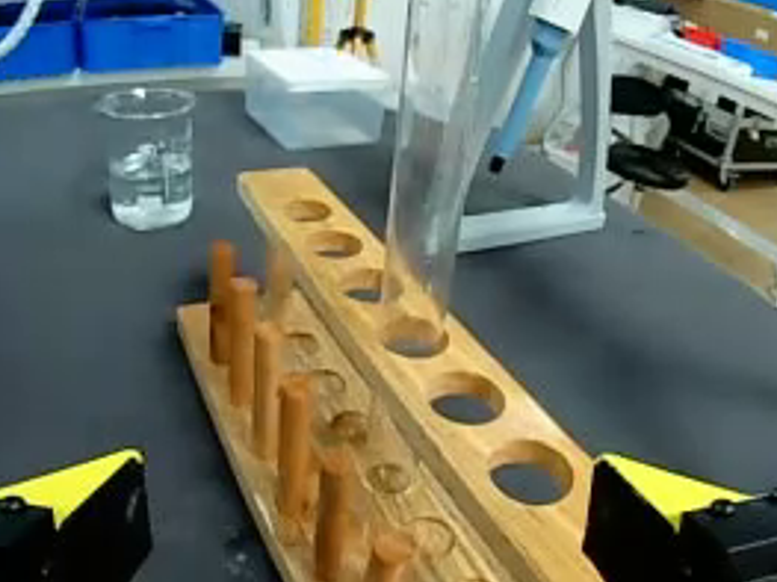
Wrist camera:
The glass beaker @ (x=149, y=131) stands 0.080 metres high.
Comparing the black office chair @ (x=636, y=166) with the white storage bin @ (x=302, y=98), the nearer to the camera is the white storage bin.
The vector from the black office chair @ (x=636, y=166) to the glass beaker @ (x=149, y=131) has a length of 1.886 metres.
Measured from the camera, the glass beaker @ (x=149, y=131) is 0.371 metres away.
